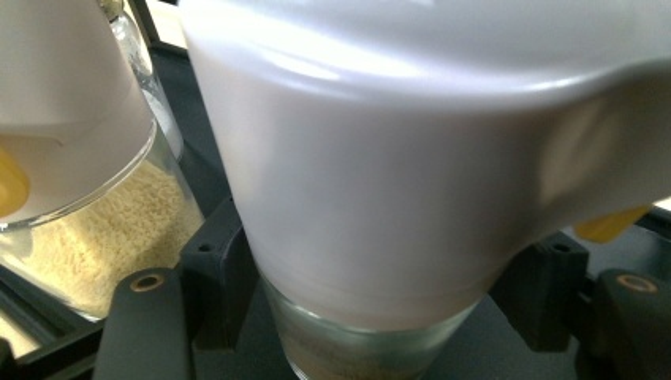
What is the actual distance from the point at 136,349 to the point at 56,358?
0.87 inches

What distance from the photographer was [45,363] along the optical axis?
0.058 m

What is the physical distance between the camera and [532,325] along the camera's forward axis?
75 millimetres

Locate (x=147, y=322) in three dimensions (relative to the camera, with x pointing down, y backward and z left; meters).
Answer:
(0.021, -0.055, 0.030)

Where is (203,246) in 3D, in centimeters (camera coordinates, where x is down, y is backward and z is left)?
(1.2, -7.2, 2.8)

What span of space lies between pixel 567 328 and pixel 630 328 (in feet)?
0.067

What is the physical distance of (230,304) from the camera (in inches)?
2.83

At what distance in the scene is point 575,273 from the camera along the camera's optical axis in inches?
2.71

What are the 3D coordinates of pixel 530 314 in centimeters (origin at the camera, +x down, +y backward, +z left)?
(2.7, -7.5, -4.3)

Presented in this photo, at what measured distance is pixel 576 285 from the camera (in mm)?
70

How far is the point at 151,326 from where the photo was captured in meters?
0.054

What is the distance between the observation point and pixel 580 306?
0.069m

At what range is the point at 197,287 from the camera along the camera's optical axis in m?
0.070

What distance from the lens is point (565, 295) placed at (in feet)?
0.232
